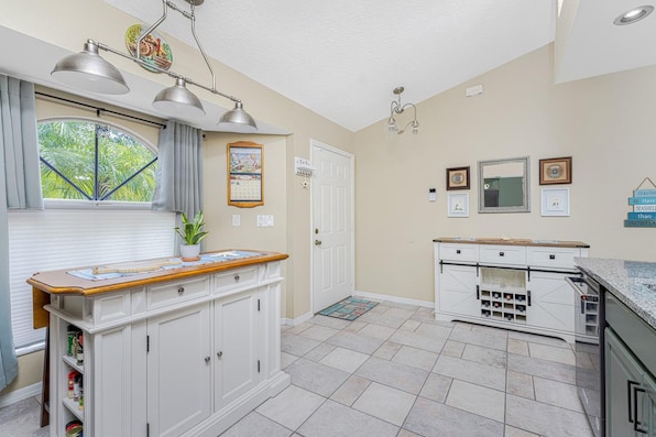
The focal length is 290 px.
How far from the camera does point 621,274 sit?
147 cm

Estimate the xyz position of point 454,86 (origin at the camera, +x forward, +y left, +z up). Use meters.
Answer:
(3.81, -1.67, 1.74)

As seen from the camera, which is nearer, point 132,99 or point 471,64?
point 132,99

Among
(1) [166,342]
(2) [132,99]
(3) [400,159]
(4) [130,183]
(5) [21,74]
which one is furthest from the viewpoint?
(3) [400,159]

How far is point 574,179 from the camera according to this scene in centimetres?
314

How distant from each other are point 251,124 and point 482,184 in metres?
2.94

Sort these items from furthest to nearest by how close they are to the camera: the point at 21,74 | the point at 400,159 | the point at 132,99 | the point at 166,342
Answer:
the point at 400,159 → the point at 132,99 → the point at 21,74 → the point at 166,342

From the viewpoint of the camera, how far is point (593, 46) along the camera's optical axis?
2.31 m

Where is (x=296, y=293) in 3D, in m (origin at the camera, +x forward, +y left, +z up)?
(3.51, 0.37, -0.90)

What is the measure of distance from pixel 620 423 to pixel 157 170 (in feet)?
12.2

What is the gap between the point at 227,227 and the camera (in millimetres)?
3498

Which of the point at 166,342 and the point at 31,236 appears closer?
the point at 166,342

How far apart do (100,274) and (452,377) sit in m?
2.52

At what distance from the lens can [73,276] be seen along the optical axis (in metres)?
1.56

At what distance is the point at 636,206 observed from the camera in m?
2.85

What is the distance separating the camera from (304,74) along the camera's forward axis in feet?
10.1

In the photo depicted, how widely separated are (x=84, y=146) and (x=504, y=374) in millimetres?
4035

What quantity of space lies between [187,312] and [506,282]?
3366mm

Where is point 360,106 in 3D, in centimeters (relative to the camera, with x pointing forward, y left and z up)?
(392, -44, 151)

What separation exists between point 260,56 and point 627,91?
3685 millimetres

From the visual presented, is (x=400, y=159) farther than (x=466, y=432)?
Yes

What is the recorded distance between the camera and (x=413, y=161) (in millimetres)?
4129

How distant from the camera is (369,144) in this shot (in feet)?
14.8
